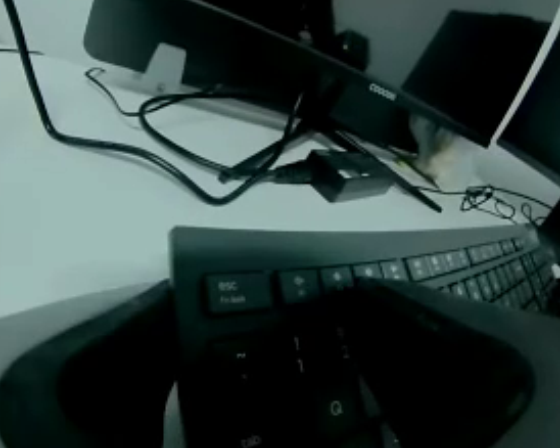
Depth of the surface at (111, 217) from the viewer? Report lengths in centimetres. Roughly is fine.
Answer: I'd estimate 16 cm.
What's the as-the-crow-flies distance from the surface at (158, 256) to the surface at (111, 217)? Report lengths in centimetres. Roughly is fine.
Answer: Approximately 4 cm.
how far away is the surface at (74, 152) from the camera in this shot
Report lengths in centimetres. Roughly is fine.
Answer: Looks like 18 cm.
Report the point-to-point distance between the surface at (90, 105) and the surface at (272, 213). Report lengths in centimetres. Roughly is fine.
Answer: Straight line: 18 cm.
